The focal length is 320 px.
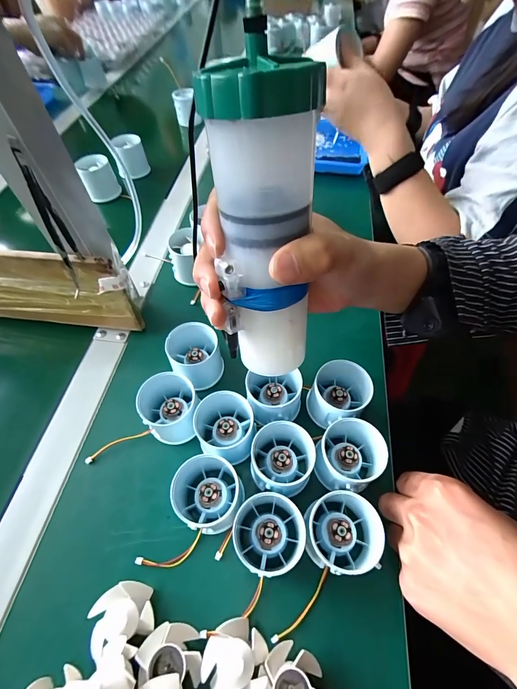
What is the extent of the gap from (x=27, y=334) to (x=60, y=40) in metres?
0.792

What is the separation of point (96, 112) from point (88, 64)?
0.113 m

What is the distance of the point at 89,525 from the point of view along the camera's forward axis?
0.272 metres

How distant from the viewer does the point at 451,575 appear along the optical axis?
0.191 m

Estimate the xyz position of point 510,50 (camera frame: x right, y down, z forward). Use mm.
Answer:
(317, -370, 397)

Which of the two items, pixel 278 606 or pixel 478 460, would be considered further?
pixel 478 460

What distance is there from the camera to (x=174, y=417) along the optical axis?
301 mm

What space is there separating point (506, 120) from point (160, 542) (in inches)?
22.42

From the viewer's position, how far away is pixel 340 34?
15.30 inches

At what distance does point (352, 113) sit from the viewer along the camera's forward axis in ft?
1.263

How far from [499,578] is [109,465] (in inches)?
12.06

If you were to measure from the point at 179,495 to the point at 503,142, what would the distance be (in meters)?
0.510

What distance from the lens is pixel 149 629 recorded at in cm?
22.9

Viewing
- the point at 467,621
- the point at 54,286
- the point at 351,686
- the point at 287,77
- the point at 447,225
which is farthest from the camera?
the point at 447,225

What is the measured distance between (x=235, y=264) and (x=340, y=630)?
0.897 feet

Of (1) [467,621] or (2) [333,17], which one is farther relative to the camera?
(2) [333,17]

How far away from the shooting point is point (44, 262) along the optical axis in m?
0.308

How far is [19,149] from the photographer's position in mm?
217

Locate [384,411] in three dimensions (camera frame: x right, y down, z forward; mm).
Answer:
(127, 68, 318)

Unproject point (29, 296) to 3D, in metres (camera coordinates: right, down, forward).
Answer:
(-0.253, -0.053, 0.349)

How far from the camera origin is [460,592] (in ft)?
0.611

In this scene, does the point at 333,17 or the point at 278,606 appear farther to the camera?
the point at 333,17

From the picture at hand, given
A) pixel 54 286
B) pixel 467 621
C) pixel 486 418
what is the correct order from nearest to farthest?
1. pixel 467 621
2. pixel 54 286
3. pixel 486 418
